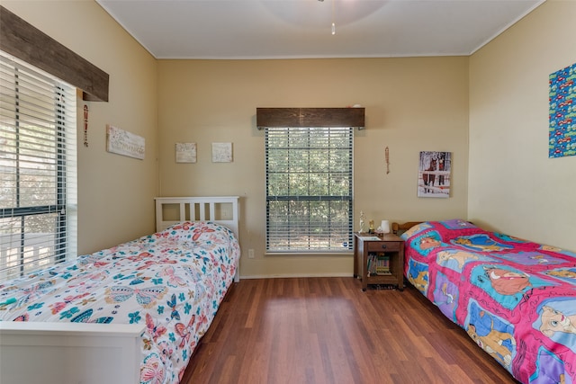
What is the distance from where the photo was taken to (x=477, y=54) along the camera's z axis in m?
2.83

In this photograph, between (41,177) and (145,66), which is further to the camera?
(145,66)

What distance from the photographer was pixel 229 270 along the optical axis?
7.70 ft

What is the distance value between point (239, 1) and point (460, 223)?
10.6 feet

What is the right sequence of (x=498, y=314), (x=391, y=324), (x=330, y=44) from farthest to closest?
(x=330, y=44) > (x=391, y=324) > (x=498, y=314)

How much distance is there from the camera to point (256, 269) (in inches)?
118

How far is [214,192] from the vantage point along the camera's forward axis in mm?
2973

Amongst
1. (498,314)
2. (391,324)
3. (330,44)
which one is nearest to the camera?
(498,314)

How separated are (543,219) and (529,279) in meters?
1.06

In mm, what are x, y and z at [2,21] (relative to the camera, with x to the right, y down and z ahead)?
(-1391, -833, 1127)

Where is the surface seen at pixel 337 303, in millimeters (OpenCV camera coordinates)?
(504, 1125, 2334)

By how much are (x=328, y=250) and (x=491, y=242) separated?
1.73 meters

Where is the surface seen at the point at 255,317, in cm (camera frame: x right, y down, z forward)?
(-30, 114, 209)

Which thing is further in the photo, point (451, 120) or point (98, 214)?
point (451, 120)

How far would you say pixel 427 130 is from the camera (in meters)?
2.96

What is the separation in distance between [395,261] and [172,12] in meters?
3.49

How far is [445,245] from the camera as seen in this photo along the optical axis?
2375 millimetres

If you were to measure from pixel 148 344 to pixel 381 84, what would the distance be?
11.0 ft

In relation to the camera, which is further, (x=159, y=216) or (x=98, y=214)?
(x=159, y=216)

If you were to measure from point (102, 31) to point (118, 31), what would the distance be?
0.86ft

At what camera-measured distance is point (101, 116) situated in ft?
6.74

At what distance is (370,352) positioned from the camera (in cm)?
166

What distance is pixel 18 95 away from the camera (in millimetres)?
1450
